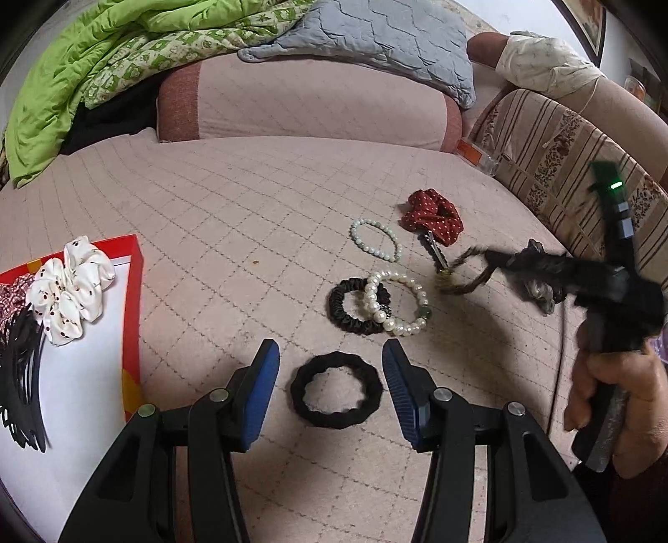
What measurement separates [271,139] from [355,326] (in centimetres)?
40.1

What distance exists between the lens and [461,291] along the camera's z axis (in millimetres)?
244

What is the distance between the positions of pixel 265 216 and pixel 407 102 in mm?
517

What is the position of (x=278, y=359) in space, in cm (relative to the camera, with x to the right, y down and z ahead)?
(-2.5, 3.8, 11.6)

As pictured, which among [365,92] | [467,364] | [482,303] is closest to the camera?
[467,364]

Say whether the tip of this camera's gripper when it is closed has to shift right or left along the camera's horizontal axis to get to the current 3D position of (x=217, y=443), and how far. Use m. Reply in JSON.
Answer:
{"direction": "left", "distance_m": 0.031}

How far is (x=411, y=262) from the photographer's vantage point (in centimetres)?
26.1

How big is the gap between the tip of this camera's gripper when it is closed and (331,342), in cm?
5.2

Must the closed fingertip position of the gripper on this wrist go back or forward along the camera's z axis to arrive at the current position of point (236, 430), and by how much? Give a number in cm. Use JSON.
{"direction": "back", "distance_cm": 6.7}

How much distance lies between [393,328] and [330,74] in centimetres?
53.5

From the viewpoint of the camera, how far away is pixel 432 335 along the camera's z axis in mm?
202

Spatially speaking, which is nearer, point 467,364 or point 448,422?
point 448,422

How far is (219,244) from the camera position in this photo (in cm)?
22.0

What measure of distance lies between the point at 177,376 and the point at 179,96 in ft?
1.679

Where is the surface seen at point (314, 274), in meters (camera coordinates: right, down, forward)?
(-0.015, -0.005, 0.222)

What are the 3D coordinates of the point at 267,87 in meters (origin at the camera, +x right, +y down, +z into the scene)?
(-0.127, -0.381, 0.394)

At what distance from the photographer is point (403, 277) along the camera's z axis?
24.0 cm

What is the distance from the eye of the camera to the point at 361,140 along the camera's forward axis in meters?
0.538

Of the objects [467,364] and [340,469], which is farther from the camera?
[467,364]

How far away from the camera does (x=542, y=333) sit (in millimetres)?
230

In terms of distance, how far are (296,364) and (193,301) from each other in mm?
92

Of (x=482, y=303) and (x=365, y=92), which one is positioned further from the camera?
(x=365, y=92)

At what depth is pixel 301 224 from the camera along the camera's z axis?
0.861 feet

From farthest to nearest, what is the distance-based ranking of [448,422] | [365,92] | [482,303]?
[365,92]
[482,303]
[448,422]

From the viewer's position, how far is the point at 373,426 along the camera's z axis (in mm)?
142

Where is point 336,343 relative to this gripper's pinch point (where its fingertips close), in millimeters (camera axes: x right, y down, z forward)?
(4, 11, 51)

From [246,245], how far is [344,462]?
0.632 feet
